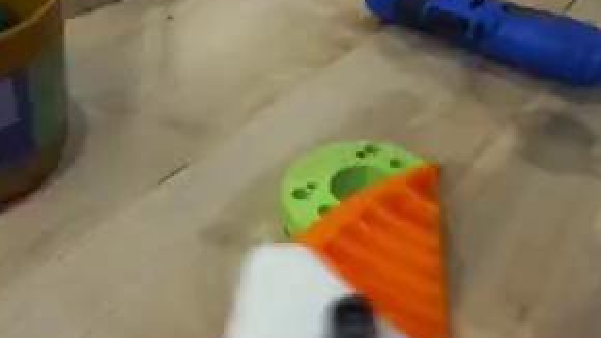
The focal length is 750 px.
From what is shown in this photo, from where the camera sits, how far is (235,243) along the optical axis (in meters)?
0.41

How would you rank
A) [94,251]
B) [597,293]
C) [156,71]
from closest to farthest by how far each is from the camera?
[597,293] → [94,251] → [156,71]

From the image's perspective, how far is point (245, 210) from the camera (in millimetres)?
424

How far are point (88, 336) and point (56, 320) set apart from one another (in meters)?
0.02

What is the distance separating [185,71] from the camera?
53.9 centimetres

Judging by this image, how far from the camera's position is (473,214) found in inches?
16.66

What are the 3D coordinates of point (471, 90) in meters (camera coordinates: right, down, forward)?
(0.122, -0.056, 0.528)

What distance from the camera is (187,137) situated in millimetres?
477

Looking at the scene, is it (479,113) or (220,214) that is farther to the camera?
(479,113)

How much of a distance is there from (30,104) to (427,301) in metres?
0.30

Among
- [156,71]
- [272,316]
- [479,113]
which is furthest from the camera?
[156,71]

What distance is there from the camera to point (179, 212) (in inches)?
16.71

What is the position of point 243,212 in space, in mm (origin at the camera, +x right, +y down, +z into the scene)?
(-30, 24, 424)

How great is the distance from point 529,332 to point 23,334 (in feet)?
0.75

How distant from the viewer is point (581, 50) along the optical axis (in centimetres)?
50.5

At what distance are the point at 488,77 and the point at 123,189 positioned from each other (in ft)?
0.87

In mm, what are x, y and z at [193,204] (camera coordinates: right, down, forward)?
(-56, 19, 429)

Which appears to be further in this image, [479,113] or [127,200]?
[479,113]

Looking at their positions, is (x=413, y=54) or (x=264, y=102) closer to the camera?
(x=264, y=102)

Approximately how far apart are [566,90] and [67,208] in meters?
0.34

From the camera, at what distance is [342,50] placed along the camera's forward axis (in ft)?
1.86

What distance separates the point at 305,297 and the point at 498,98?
1.339 ft

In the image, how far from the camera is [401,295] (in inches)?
6.09
